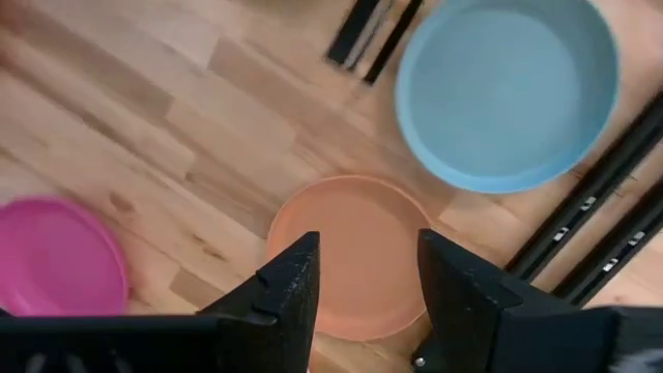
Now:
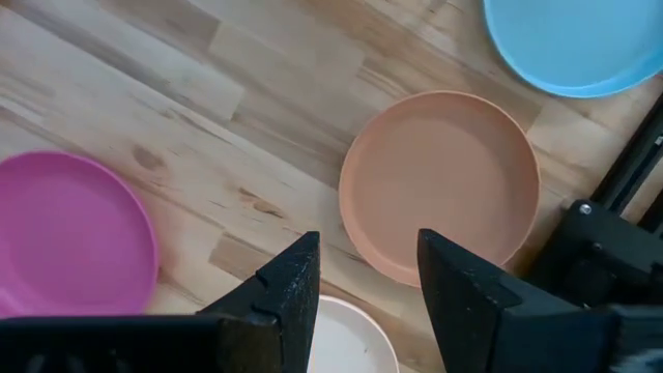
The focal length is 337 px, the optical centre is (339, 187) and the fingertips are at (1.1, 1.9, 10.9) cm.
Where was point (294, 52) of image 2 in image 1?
[236, 126]
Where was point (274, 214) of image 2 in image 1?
[218, 257]
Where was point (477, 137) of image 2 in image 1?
[392, 213]
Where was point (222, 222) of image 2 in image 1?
[179, 258]
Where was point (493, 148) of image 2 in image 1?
[406, 224]
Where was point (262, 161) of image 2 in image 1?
[209, 213]
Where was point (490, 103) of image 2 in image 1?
[401, 188]
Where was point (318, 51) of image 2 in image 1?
[257, 126]
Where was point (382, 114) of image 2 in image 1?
[309, 187]
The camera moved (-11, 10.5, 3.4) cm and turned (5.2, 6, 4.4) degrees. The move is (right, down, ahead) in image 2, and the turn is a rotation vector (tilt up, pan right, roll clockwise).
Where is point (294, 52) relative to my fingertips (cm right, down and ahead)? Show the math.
Match in image 1: (236, 126)
Lens distortion: small
With the camera's turn undone = (236, 126) rotated by (-5.2, -6, -4.4) degrees = (194, 165)
Disparity in y = 165 - 52 = 113 px
Pixels from centre = 165 - 187 = -22 px
Depth = (focal length · move down - pixels from centre · move ahead) / disparity = (337 · 10.5 - (-22) · 3.4) / 113 = (3538.5 - (-74.8)) / 113 = 3613.3 / 113 = 32.0 cm
Right of the camera = (x - centre x) · depth / focal length = (294 - 339) · 32.0 / 337 = -4.3 cm
Down from the camera = (y - centre y) · depth / focal length = (52 - 187) · 32.0 / 337 = -12.8 cm
From the fingertips = (right, down, depth) - fingertips = (-4.3, -12.8, 32.0) - (1.1, 1.9, 10.9) = (-5.4, -14.7, 21.1) cm
Between the fingers? no
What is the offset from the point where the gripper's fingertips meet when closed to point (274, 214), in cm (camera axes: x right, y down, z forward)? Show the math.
Match in image 1: (218, 257)
Lens distortion: small
With the camera's turn undone = (218, 257) rotated by (-5.2, -6, -4.4) degrees = (180, 305)
Disparity in x = 180 - 274 = -94 px
Pixels from centre = 180 - 339 = -159 px
Depth = (focal length · move right - pixels from centre · move ahead) / disparity = (337 · (-11) - (-159) · 3.4) / (-94) = (-3707 - (-540.6)) / (-94) = -3166.4 / (-94) = 33.7 cm
Right of the camera = (x - centre x) · depth / focal length = (274 - 339) · 33.7 / 337 = -6.5 cm
Down from the camera = (y - centre y) · depth / focal length = (214 - 187) · 33.7 / 337 = 2.7 cm
From the fingertips = (right, down, depth) - fingertips = (-6.5, 2.7, 33.7) - (1.1, 1.9, 10.9) = (-7.6, 0.8, 22.8) cm
Between the fingers? no
